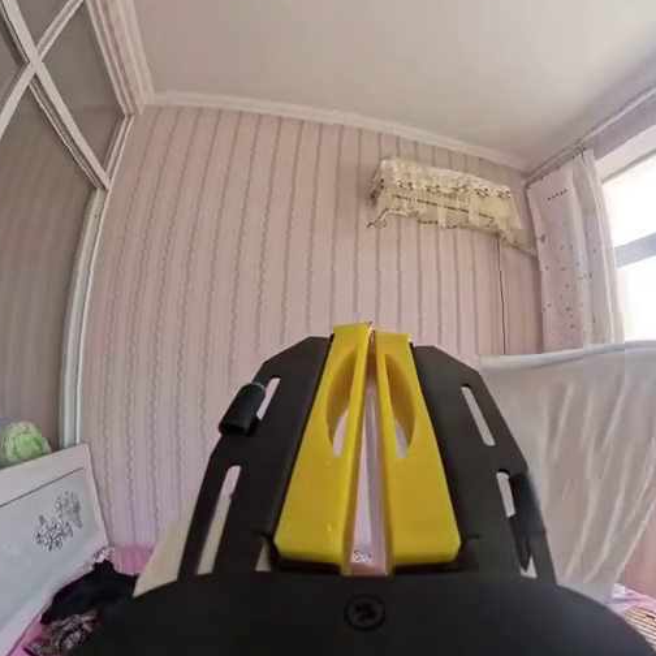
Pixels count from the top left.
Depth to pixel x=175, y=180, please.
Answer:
1.66 metres
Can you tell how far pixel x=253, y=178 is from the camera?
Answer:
1.76 metres
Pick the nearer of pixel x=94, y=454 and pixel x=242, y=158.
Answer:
pixel x=94, y=454
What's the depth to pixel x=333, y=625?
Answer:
0.05 metres
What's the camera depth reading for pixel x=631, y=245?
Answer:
1.81 metres
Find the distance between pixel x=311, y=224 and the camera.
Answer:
1.80 metres
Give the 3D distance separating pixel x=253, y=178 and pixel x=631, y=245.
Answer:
2.34 metres
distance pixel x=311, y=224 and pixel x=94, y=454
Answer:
1.52 metres
